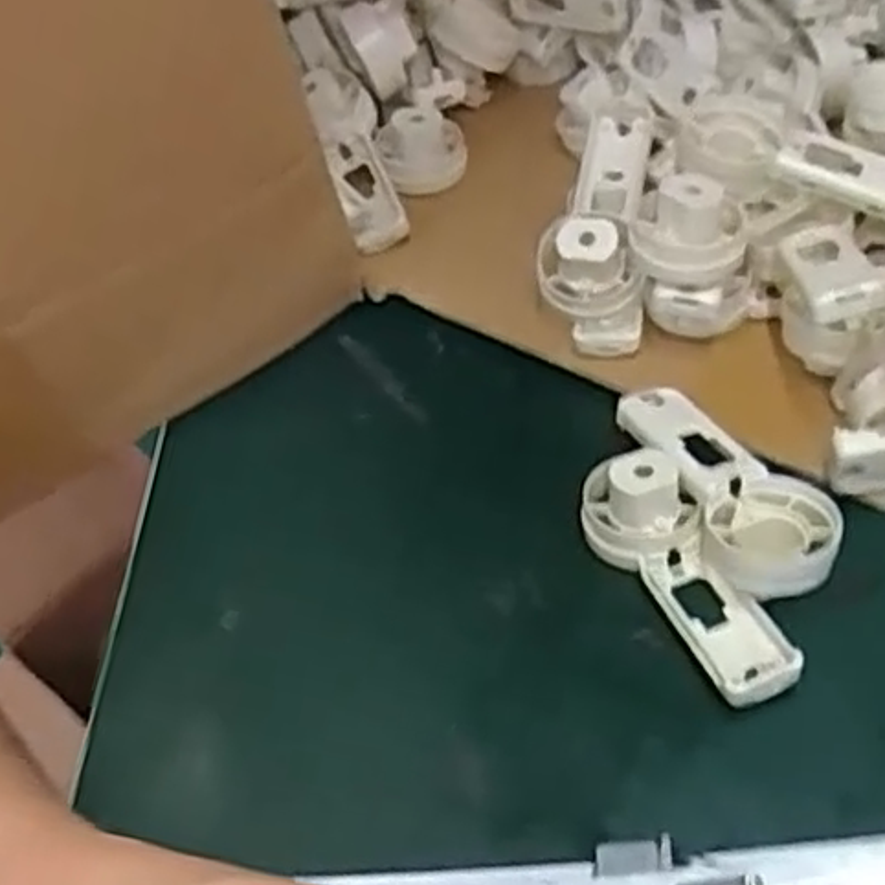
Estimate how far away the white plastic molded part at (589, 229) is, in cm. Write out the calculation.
Endpoints: (605, 114), (581, 320)
True size ≈ 7.9 cm
Apparent size = √((605 - 581)² + (320 - 114)²) = 207 px
Focal length ≈ 1110 px
Depth = focal length · true size / apparent size = 1110 · 7.9 / 207 = 42.4 cm
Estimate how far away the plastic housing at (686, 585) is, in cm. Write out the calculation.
Endpoints: (603, 463), (765, 703)
True size ≈ 8.8 cm
Apparent size = √((765 - 603)² + (703 - 463)²) = 290 px
Depth = focal length · true size / apparent size = 1110 · 8.8 / 290 = 33.7 cm
